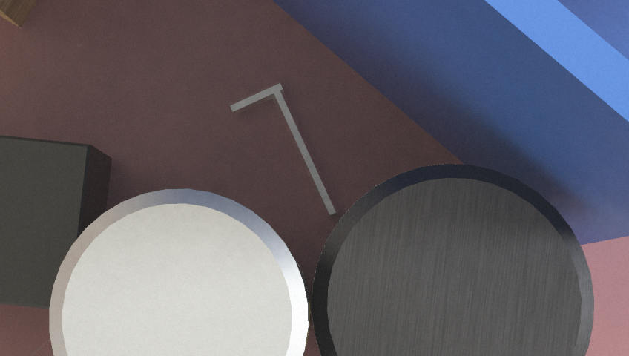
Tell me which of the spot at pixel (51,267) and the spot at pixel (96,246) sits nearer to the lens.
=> The spot at pixel (96,246)
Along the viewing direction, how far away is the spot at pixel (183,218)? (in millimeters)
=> 402 millimeters
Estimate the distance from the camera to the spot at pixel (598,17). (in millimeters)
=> 525 millimeters
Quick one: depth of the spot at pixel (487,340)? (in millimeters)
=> 411 millimeters
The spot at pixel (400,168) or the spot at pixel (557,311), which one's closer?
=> The spot at pixel (557,311)
